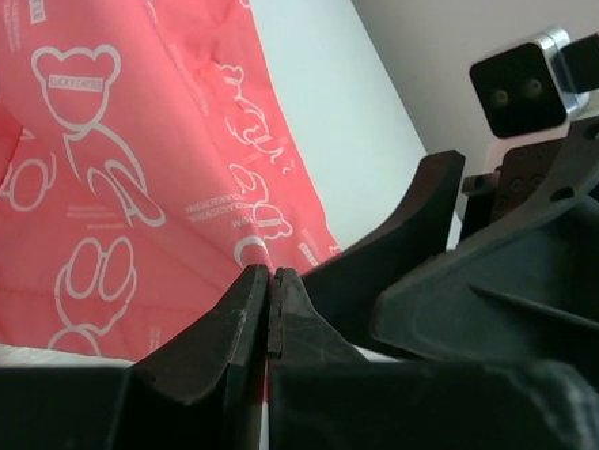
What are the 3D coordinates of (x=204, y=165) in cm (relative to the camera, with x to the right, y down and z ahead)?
(-2.8, -1.8, 15.8)

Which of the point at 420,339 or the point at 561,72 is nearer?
the point at 420,339

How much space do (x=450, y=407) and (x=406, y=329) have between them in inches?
4.79

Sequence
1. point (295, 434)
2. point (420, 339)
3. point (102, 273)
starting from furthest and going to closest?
point (102, 273) → point (420, 339) → point (295, 434)

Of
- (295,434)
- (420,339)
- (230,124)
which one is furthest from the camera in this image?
(230,124)

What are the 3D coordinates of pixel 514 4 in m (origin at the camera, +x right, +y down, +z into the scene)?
(0.281, -0.288, 0.691)

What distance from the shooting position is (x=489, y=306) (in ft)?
0.54

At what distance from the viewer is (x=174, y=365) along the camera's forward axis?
7.9cm

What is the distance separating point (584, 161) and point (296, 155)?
0.29 metres

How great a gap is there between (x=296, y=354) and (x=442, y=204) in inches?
6.45

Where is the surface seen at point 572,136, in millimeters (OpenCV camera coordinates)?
(103, -33, 200)

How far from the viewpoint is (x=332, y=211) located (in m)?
0.49

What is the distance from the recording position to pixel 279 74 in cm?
51.1

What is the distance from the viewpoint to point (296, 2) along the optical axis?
0.61 metres

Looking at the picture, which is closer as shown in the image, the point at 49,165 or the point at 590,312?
the point at 590,312

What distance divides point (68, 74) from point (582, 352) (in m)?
0.19

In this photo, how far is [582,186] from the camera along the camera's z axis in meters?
0.18

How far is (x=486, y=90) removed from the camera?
26.3 centimetres

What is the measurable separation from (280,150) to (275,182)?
0.04m

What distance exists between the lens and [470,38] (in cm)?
72.9

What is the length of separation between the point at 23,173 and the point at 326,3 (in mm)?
548

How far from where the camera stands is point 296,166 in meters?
0.45

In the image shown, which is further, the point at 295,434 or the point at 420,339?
the point at 420,339
